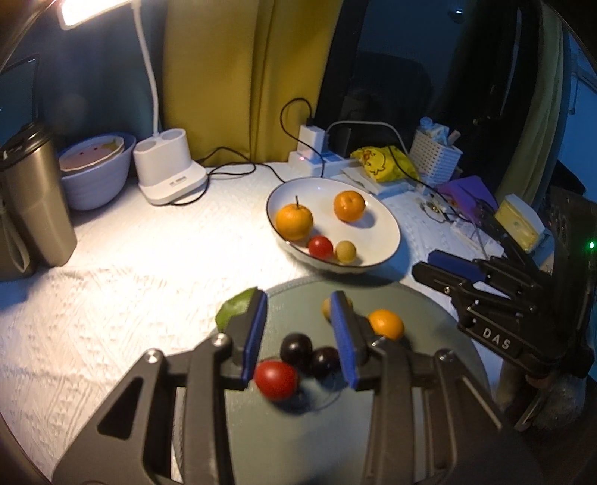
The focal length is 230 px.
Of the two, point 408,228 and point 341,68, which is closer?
point 408,228

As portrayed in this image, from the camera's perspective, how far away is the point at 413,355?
0.232 ft

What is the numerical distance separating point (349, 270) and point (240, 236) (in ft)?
0.433

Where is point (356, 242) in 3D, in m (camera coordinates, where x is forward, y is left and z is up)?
(0.289, -0.077, -0.001)

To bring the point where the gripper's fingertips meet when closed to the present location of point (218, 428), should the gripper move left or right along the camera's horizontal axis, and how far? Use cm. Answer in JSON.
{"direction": "left", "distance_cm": 2.0}

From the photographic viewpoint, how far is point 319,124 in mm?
452

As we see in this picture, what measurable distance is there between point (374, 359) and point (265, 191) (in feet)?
1.024

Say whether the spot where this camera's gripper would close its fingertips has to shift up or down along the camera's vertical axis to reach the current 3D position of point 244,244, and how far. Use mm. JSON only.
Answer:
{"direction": "up", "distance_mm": 31}

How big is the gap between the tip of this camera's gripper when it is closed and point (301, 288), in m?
0.098

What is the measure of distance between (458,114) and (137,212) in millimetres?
1108

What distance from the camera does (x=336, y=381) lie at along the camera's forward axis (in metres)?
0.162

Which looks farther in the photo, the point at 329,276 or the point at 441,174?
the point at 441,174

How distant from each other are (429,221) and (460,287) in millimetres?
284

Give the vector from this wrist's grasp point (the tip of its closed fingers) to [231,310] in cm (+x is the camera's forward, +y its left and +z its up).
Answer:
(6.4, 5.9, -2.8)

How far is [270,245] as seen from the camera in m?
0.267

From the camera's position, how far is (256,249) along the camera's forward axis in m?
0.258

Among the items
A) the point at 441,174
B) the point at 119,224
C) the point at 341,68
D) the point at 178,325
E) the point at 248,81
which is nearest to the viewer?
the point at 178,325

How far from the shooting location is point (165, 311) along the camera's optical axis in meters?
0.178

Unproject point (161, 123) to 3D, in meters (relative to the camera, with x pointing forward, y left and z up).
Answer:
(0.291, 0.223, 0.193)

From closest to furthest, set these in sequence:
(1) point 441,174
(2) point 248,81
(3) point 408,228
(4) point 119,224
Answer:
1. (4) point 119,224
2. (2) point 248,81
3. (3) point 408,228
4. (1) point 441,174

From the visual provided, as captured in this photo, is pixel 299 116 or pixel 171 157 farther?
pixel 299 116

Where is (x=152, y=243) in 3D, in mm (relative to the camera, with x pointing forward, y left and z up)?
(232, 170, -2)

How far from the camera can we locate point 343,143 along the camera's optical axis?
1.365ft

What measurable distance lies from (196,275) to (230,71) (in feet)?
0.939

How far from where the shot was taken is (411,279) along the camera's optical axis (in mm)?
262

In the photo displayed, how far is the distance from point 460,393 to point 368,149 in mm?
414

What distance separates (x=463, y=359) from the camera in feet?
0.591
